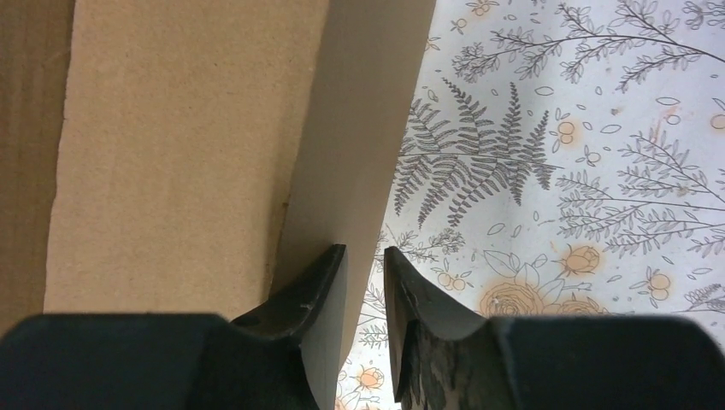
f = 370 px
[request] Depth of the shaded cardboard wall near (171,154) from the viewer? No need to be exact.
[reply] 9 cm
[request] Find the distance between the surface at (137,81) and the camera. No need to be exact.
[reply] 9 cm
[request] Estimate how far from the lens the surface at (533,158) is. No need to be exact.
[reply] 24 cm
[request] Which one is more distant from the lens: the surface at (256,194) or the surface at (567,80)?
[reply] the surface at (567,80)
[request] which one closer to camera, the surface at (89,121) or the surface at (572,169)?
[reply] the surface at (89,121)
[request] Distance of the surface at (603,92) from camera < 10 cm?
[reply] no
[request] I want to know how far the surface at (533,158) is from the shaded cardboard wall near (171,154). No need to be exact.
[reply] 21 cm
